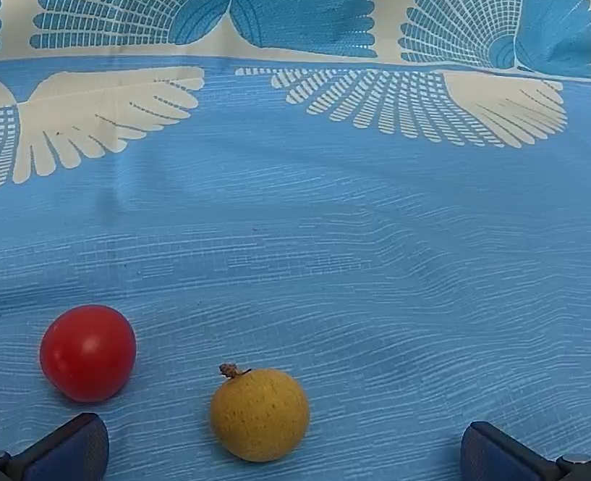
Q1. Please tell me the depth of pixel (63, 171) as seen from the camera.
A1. 0.259 meters

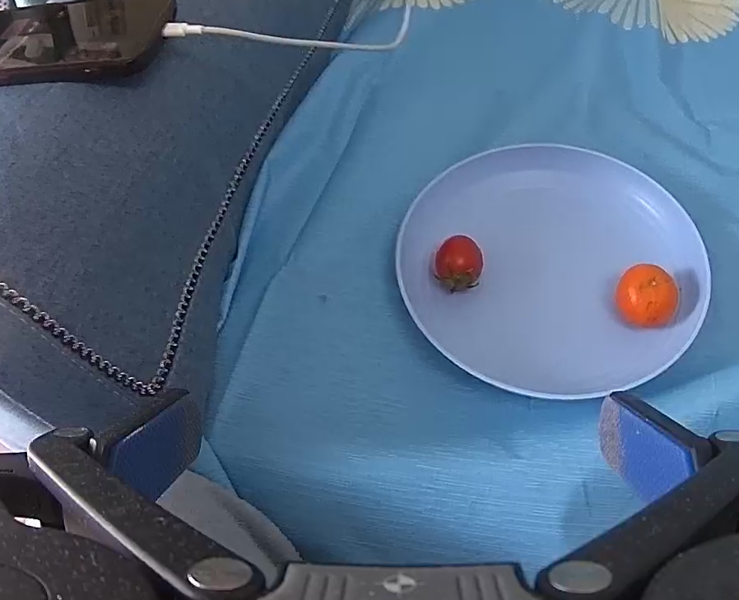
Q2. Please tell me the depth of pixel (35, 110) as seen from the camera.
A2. 0.290 meters

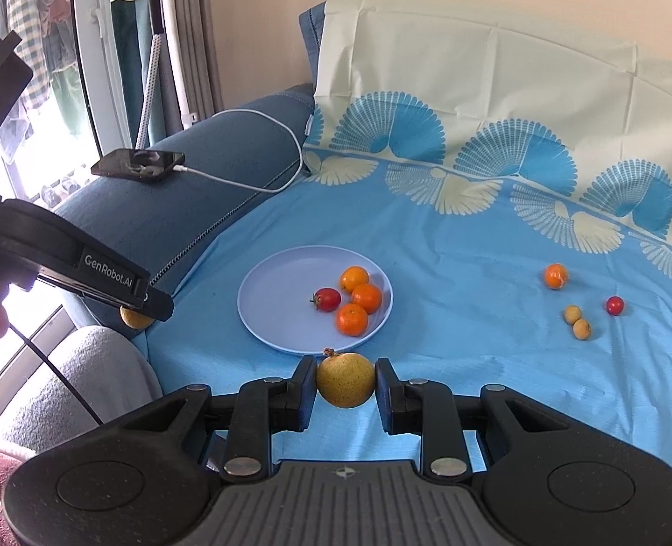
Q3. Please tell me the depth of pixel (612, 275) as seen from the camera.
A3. 0.466 meters

